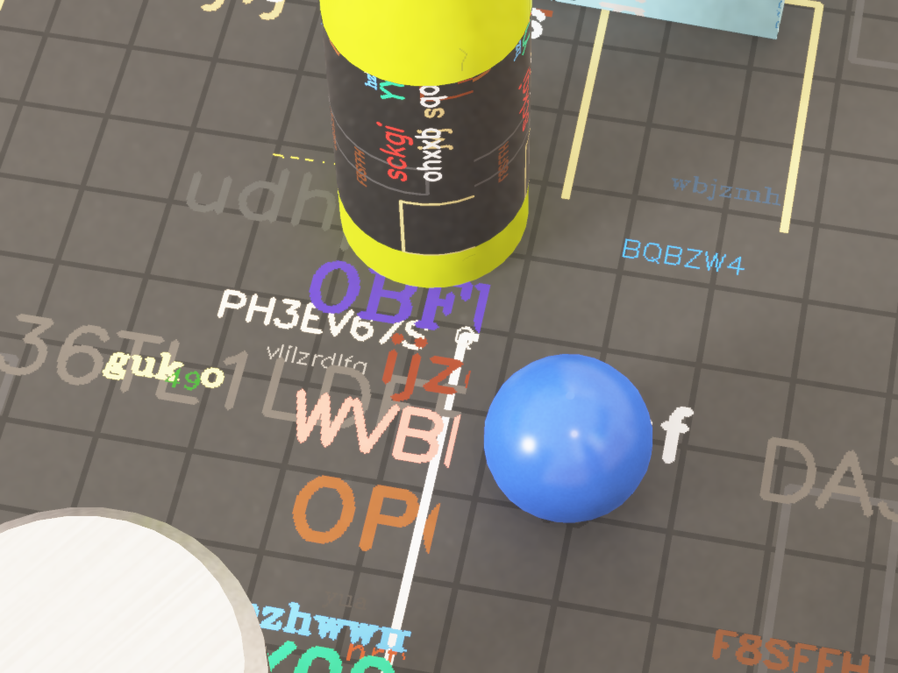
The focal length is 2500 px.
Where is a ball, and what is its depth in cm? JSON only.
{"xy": [568, 438], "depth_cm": 56.9}
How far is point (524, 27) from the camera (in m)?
0.57
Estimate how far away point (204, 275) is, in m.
0.64
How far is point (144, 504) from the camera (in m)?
0.60
